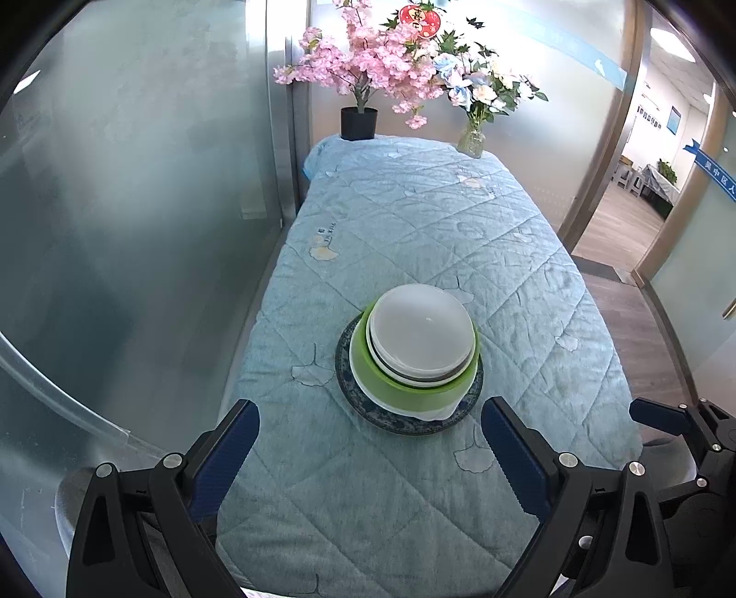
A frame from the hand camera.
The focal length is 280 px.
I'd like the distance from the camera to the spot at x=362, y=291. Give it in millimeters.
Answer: 401 mm
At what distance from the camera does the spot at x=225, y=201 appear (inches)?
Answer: 30.9 in
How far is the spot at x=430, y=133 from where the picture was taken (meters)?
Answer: 0.872 m
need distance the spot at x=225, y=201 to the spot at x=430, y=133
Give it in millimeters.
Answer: 769 mm
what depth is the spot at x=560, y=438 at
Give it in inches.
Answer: 10.8 in
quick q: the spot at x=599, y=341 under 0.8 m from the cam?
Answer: Yep
